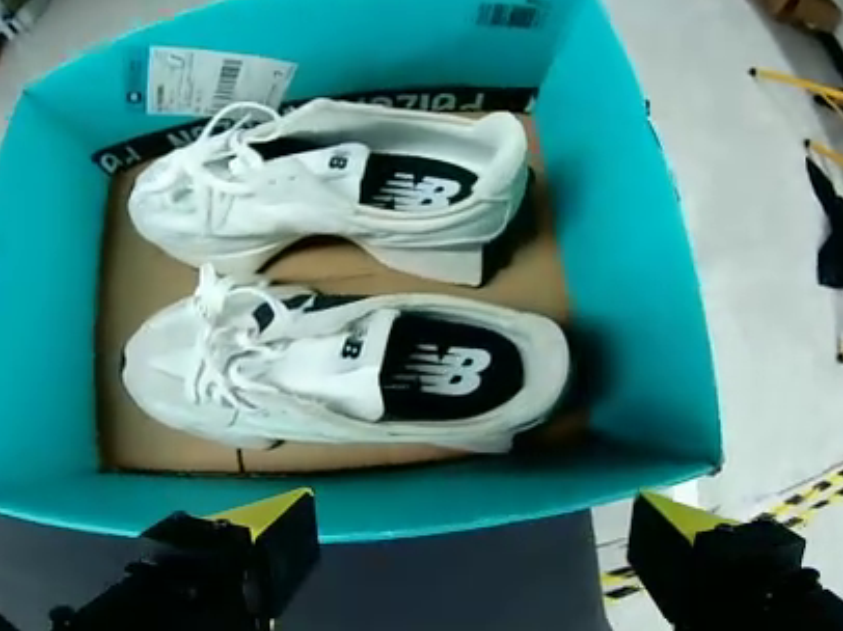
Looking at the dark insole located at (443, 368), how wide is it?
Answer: The dark insole located at (443, 368) has a width of 64mm.
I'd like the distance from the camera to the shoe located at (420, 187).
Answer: In this image, the depth of the shoe located at (420, 187) is roughly 272mm.
